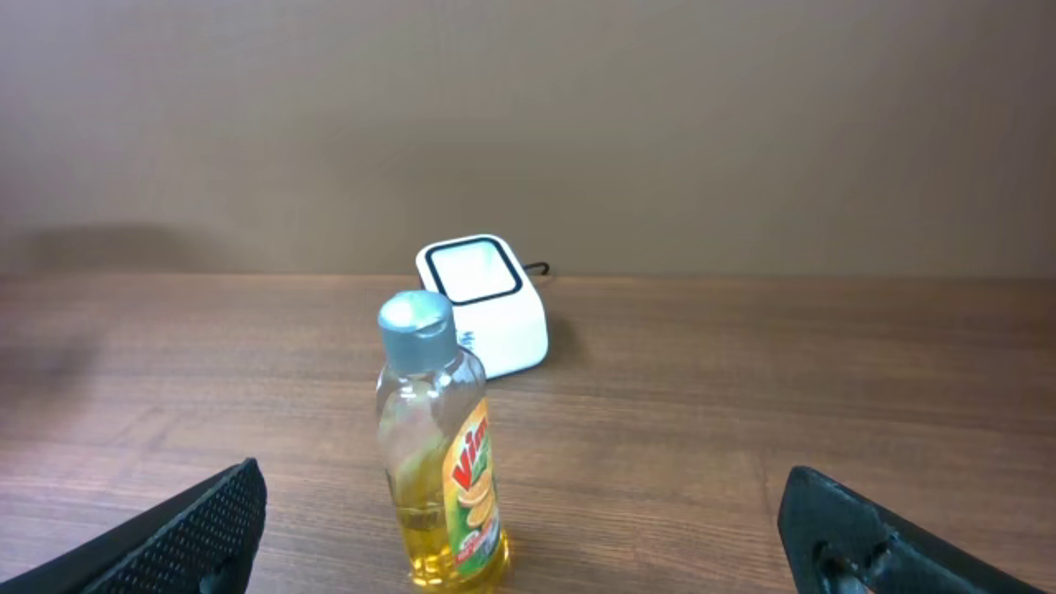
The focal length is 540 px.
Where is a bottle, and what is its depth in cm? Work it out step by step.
Pixel: (434, 434)
Edges: (381, 451), (489, 436)
Span in the image = √((489 − 381)² + (451 − 436)²) = 109 px
Physical span ≈ 4.8 cm
Distance from the camera = focal length × physical span ÷ span in the image = 540 × 4.8 ÷ 109 = 23.8 cm
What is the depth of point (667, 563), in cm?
28.8
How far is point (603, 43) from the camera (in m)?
0.515
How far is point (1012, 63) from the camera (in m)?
0.462
